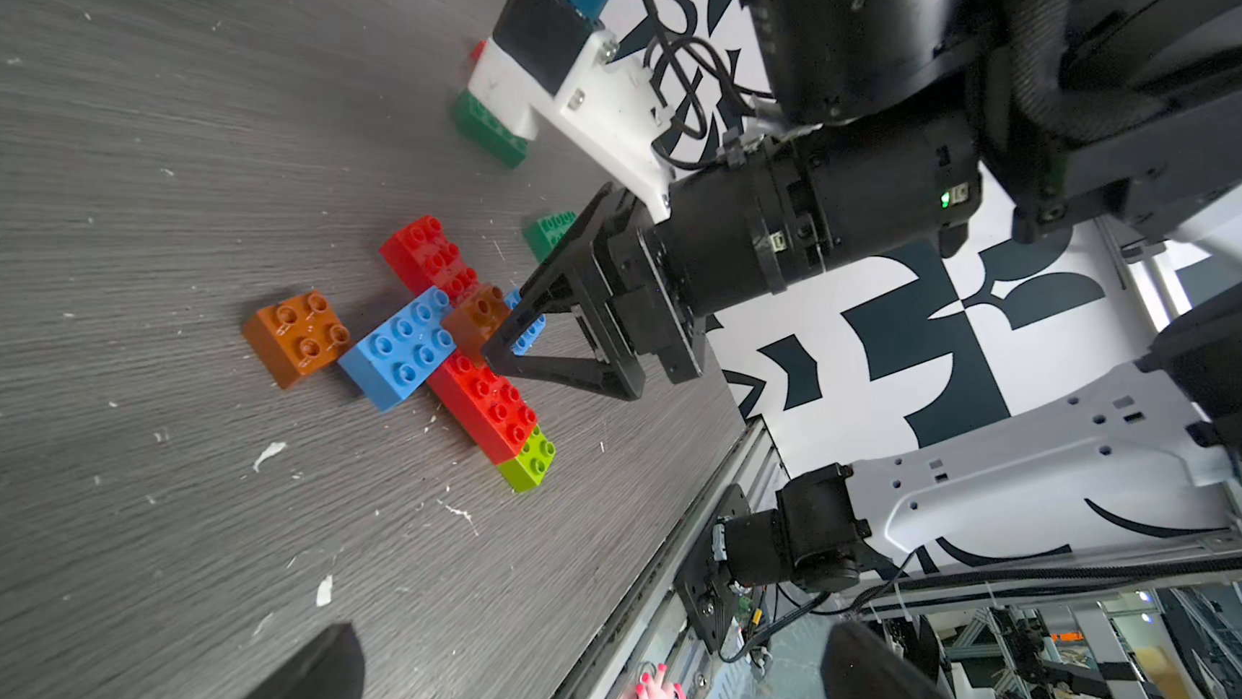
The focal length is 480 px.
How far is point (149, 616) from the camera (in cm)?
16.3
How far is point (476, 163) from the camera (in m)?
0.407
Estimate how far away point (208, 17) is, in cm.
25.7
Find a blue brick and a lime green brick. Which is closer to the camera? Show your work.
Blue brick: at (409, 346), depth ≈ 24.2 cm
Lime green brick: at (525, 469), depth ≈ 29.4 cm
Compare the depths: 24.2 < 29.4
Closer to the camera: blue brick
